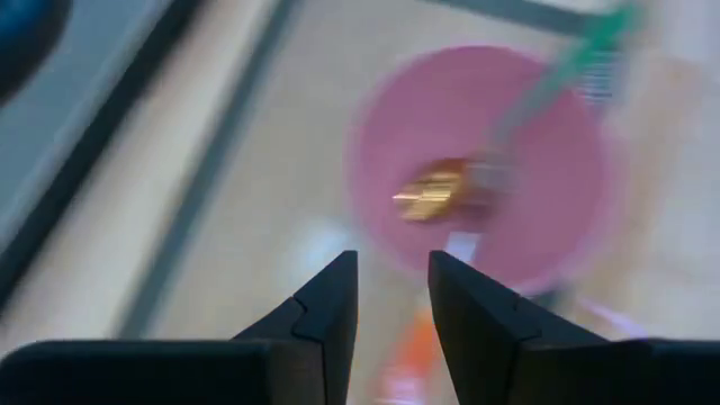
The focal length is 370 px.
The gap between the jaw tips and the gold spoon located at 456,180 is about 6.5 inches.
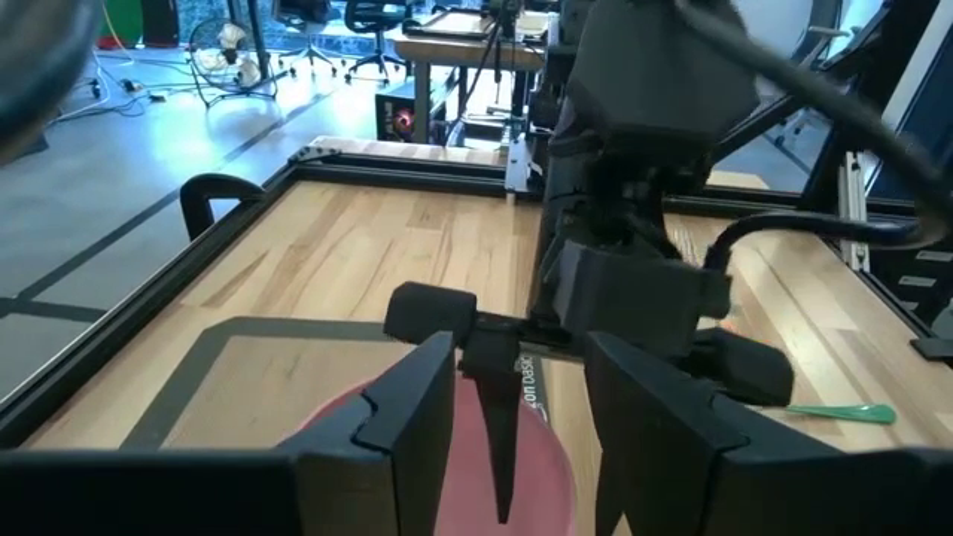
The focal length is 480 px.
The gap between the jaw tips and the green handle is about 16.8 inches.
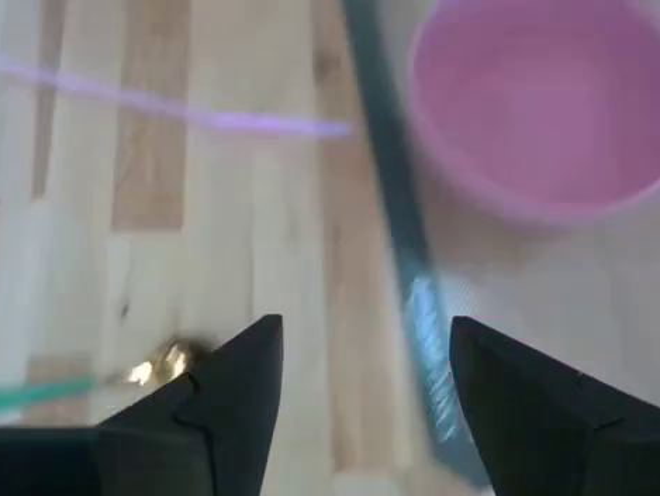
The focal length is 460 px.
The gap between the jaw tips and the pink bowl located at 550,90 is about 10.1 inches.
